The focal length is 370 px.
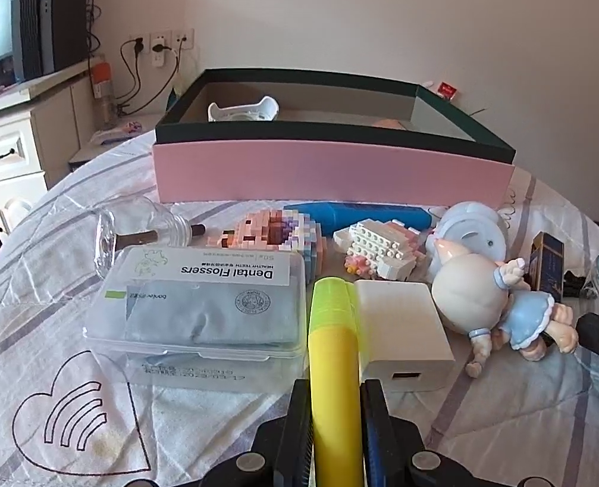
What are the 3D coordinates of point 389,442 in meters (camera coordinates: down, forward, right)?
(0.046, 0.074, 0.020)

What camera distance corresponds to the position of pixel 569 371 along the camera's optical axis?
147mm

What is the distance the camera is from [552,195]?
33.7 centimetres

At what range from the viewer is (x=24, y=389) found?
12.1cm

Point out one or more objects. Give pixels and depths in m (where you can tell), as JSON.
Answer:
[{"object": "dental flosser box", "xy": [198, 303], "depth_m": 0.134}, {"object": "blue tube", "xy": [359, 212]}, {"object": "white charger", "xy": [404, 330], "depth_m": 0.143}, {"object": "doll", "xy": [484, 303], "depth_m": 0.147}, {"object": "yellow highlighter", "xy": [335, 381], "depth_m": 0.093}]

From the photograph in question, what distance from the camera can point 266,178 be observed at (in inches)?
10.10

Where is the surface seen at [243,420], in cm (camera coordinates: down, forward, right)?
(6.5, 12.4, -2.2)

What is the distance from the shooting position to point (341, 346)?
100 mm

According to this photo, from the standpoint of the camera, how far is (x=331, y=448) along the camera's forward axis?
0.08m

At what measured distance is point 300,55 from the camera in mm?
1267

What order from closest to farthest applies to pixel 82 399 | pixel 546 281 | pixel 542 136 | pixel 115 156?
pixel 82 399 < pixel 546 281 < pixel 115 156 < pixel 542 136

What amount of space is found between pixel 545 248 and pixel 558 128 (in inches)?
72.77

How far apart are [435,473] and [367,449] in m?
0.02

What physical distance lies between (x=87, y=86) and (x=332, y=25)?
90.3 cm

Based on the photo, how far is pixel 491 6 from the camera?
1150 mm

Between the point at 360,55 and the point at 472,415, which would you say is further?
the point at 360,55

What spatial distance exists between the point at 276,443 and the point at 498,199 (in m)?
0.28

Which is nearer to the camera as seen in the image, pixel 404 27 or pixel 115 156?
pixel 115 156
